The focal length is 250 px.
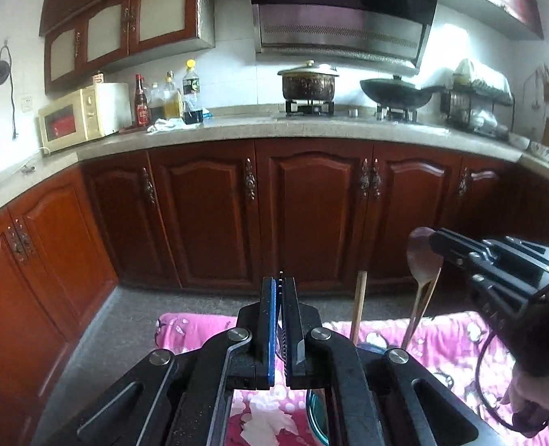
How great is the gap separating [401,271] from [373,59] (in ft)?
3.550

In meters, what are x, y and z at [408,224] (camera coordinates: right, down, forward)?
(0.541, 0.003, 0.913)

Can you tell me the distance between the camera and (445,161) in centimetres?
77.7

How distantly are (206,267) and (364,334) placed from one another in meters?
0.855

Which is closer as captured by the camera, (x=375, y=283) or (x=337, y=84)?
(x=375, y=283)

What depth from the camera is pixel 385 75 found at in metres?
1.108

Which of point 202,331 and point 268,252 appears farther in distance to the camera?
point 268,252

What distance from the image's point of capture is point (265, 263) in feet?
3.422

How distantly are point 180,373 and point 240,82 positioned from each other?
1.388 m

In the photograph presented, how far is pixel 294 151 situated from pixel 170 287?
34.52 inches

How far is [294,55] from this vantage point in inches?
43.37

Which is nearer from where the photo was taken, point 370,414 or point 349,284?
point 370,414

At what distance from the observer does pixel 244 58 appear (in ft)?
3.682

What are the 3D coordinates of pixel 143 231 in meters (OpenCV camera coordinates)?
(-0.574, 0.037, 0.990)

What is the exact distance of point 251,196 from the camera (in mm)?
898

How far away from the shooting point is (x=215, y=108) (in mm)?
1240

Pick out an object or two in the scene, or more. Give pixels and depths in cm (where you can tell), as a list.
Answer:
- pink penguin-print cloth (454, 339): 30.3 cm
- metal spoon (422, 261)
- teal-rimmed cup (317, 416): 17.9 cm

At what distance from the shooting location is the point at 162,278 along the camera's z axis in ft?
3.673
